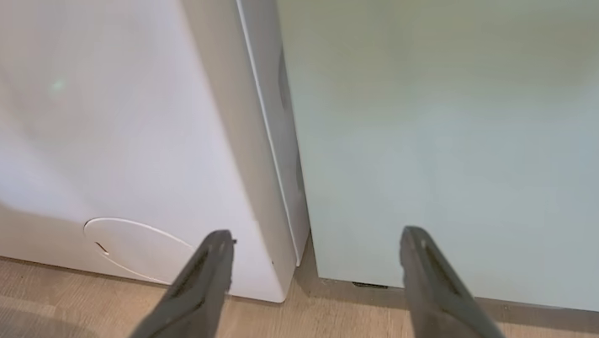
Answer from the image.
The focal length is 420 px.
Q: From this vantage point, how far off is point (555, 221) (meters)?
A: 0.225m.
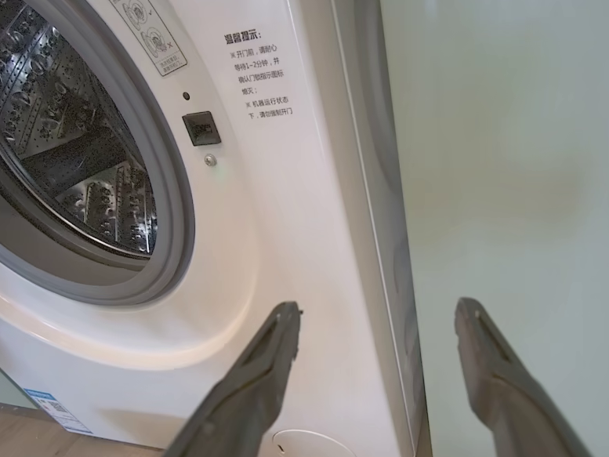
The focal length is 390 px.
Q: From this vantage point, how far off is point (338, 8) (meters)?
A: 0.210m.
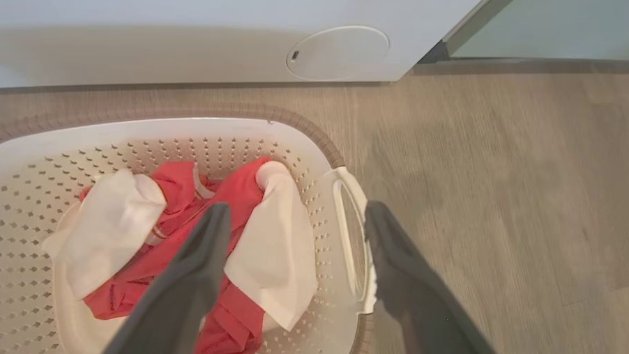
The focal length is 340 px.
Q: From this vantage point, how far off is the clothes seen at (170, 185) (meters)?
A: 0.293m.
